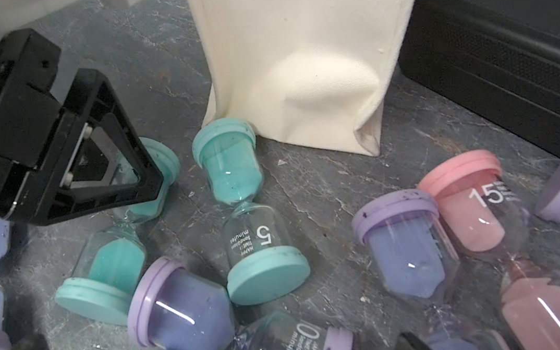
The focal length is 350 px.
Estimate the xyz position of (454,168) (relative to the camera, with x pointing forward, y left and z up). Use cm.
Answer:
(20.0, -8.8, 0.3)

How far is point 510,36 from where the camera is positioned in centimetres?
22.7

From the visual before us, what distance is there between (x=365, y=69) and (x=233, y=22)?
0.270 ft

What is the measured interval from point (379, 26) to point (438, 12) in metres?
0.076

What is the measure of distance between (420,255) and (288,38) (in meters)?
0.134

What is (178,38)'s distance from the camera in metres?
0.349

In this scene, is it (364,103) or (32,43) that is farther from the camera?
(364,103)

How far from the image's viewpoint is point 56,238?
0.227 m

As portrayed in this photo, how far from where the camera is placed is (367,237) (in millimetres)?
196

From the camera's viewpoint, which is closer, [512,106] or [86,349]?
[86,349]

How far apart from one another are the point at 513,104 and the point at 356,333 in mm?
167

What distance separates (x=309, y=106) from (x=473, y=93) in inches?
4.42

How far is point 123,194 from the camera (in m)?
0.181

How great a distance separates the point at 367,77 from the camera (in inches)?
8.68

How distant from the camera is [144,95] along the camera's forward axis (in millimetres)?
303

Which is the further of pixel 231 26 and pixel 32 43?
pixel 231 26

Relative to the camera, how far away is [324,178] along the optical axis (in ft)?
0.813

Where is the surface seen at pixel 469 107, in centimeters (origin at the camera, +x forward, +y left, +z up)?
(27.1, -12.9, 4.5)

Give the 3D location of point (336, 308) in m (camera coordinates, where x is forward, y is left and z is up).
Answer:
(0.201, -0.029, -0.067)

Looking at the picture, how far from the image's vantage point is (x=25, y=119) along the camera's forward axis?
0.119 meters

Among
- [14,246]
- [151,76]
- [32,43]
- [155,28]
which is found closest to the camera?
[32,43]

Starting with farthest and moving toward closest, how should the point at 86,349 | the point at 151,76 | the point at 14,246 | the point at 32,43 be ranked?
the point at 151,76
the point at 14,246
the point at 86,349
the point at 32,43

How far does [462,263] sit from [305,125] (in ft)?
0.390
